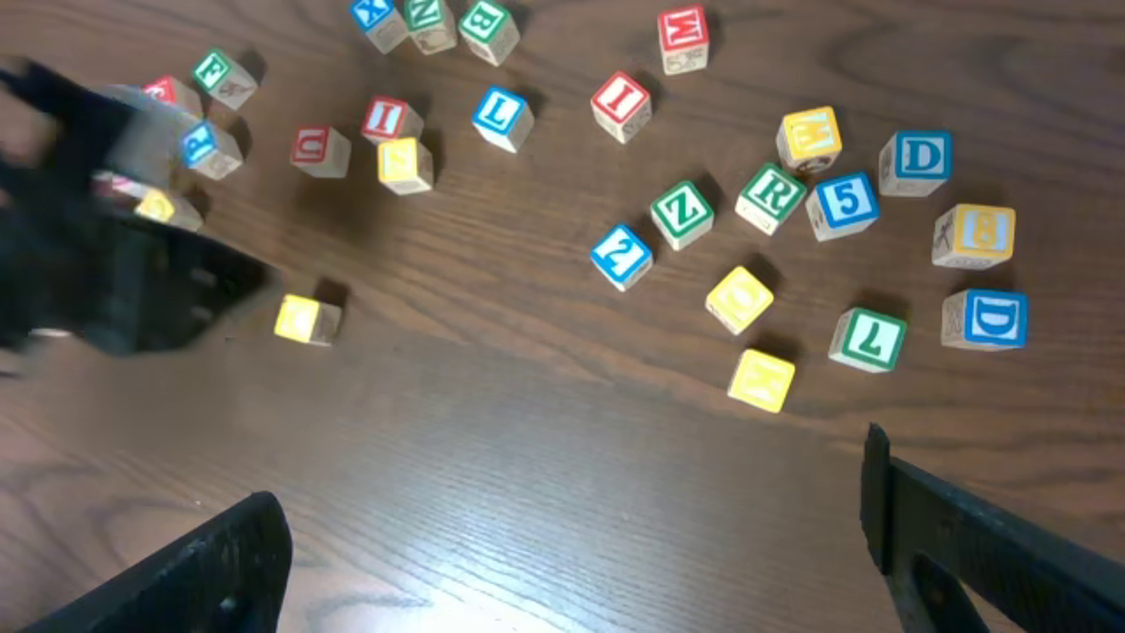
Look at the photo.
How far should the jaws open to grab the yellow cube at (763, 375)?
About 1.2 inches.

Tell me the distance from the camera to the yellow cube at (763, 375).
About 13.4 inches.

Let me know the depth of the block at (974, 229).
About 12.9 inches.

